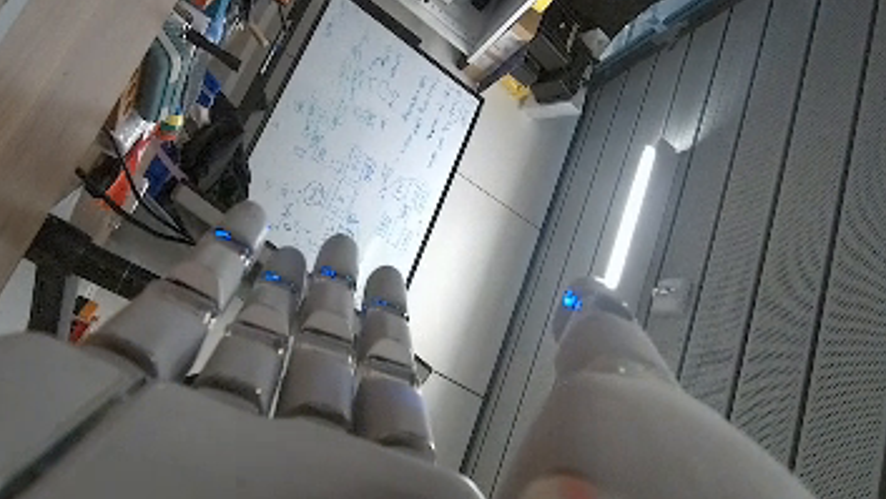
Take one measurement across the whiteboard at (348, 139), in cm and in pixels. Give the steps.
Physical span ≈ 74.4 cm
Edge pixels: (276, 103), (444, 187)
Apparent span = √((444 - 276)² + (187 - 103)²) = 188 px
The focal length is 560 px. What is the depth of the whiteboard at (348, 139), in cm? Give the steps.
Depth = focal length × physical span / apparent span = 560 × 74.4 / 188 = 221.6 cm
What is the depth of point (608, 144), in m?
2.745
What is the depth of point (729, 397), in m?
1.635
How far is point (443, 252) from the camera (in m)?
2.630
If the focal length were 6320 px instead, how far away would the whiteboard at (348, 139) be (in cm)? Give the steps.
Depth = focal length × physical span / apparent span = 6320 × 74.4 / 188 = 2501.1 cm
